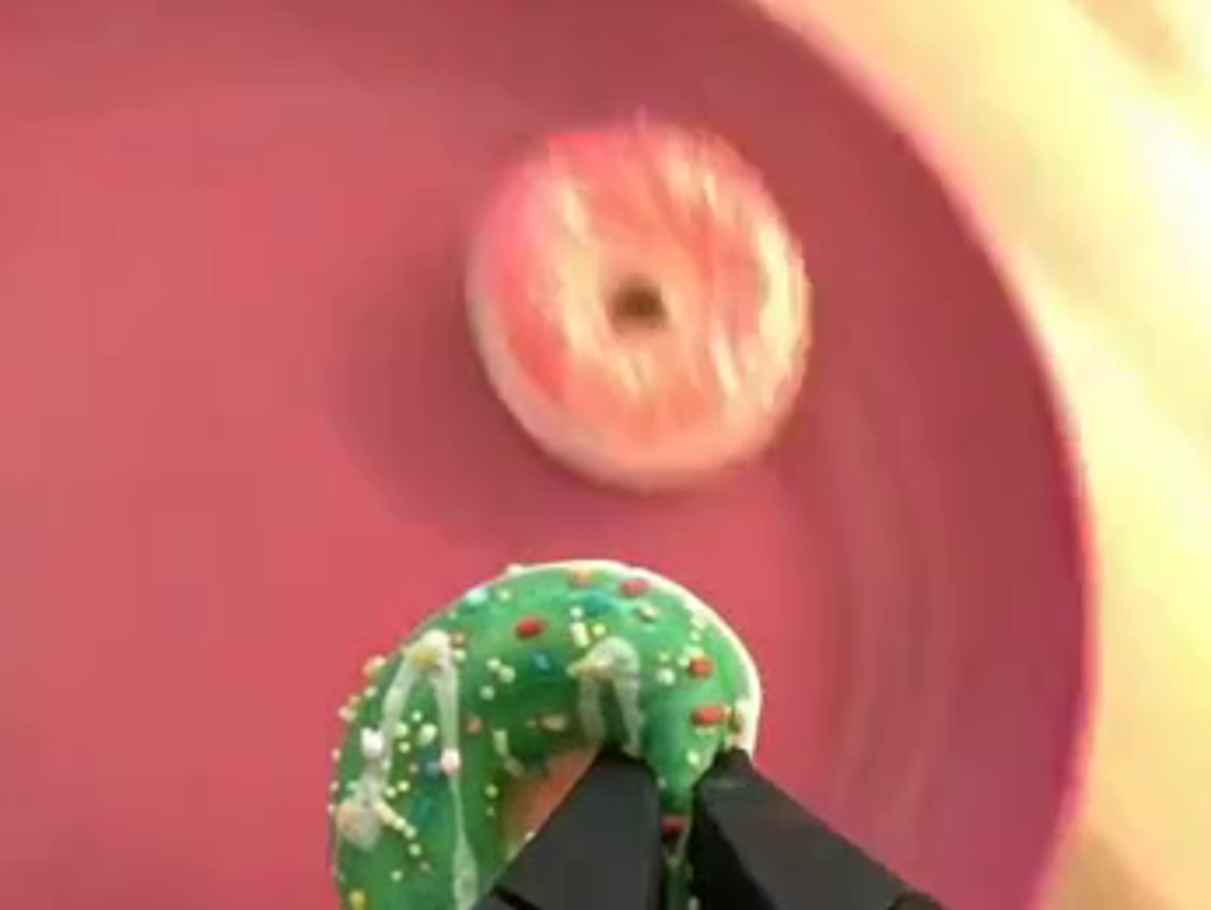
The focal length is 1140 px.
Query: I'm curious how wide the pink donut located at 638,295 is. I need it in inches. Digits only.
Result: 1.8
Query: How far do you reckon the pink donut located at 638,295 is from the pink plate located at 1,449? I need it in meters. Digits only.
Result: 0.087
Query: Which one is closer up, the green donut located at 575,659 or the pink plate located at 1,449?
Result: green donut
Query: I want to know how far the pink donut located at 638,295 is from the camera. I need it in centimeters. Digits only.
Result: 15.2
